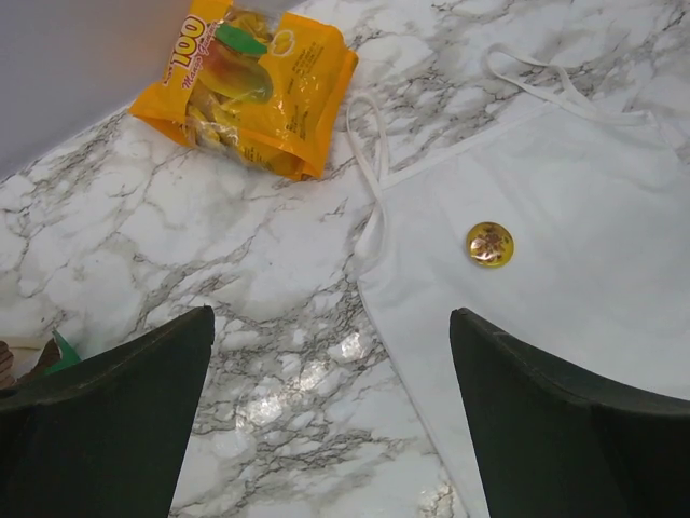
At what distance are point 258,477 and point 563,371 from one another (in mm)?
341

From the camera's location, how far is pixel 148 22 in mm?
382

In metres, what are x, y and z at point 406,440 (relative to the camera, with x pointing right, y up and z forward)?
(0.051, -0.151, 0.360)

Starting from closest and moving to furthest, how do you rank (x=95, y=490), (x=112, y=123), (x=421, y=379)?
(x=95, y=490) → (x=421, y=379) → (x=112, y=123)

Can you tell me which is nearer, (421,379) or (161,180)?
(421,379)

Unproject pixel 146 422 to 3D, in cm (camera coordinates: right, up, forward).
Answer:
(-4.8, -3.8, 10.0)

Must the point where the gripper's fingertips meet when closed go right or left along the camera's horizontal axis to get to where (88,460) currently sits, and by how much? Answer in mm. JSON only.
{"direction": "left", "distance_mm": 42}

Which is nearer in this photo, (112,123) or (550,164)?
(550,164)

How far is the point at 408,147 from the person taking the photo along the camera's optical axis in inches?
16.25

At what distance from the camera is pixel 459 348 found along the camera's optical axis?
138 millimetres

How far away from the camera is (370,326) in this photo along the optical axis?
382mm

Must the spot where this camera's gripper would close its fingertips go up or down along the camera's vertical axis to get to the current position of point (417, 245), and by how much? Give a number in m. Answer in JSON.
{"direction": "up", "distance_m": 0.036}

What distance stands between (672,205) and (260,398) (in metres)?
0.414

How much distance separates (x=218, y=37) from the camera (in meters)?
0.375

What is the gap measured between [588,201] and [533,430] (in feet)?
1.210

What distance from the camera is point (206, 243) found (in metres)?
0.406

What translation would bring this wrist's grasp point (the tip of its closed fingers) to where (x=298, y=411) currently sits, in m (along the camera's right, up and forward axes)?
(-0.037, -0.111, 0.222)

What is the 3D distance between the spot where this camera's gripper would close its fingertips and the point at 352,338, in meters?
0.237

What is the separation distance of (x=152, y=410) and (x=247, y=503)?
1.011 feet

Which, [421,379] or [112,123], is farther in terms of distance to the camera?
[112,123]

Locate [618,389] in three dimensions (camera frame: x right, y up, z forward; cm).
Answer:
(5.1, -2.4, 7.9)

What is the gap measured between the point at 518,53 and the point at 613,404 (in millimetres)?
447

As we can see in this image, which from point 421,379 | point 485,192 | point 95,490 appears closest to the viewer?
point 95,490

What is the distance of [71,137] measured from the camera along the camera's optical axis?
0.437m

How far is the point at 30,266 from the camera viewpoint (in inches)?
16.23

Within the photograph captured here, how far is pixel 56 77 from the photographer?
1.239ft

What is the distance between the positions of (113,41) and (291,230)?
0.766 ft
